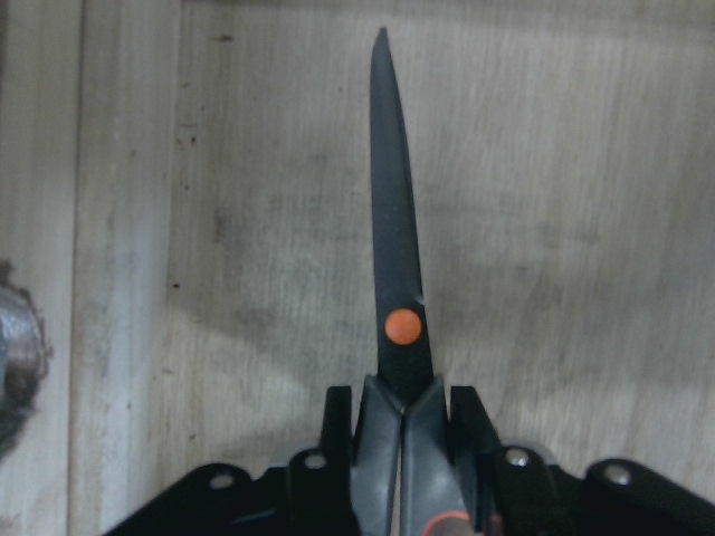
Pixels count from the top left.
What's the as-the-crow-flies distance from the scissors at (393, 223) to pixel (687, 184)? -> ~9.4 cm
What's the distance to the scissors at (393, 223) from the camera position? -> ~14.9 cm
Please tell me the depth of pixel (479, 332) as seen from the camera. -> ~16.7 cm
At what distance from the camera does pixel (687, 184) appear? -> ~16.1 cm
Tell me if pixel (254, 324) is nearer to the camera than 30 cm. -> yep
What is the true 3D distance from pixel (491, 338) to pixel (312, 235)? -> ~6.7 cm
